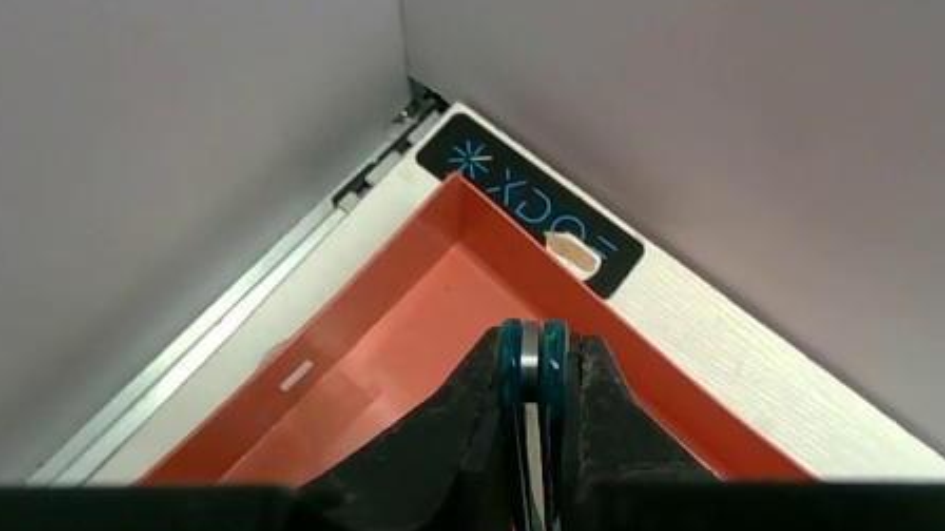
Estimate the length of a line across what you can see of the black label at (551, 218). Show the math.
True span ≈ 11.1 cm
Endpoints: (436, 135), (627, 273)
Span in pixels = sqrt((627 - 436)^2 + (273 - 135)^2) = 236 px
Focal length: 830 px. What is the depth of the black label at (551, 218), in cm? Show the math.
Depth = focal length * true span / span in pixels = 830 * 11.1 / 236 = 39.0 cm
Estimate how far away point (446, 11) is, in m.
0.354
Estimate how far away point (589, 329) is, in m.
0.336
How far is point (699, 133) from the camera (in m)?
0.314
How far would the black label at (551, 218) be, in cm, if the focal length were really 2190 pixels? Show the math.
Depth = focal length * true span / span in pixels = 2190 * 11.1 / 236 = 103.0 cm
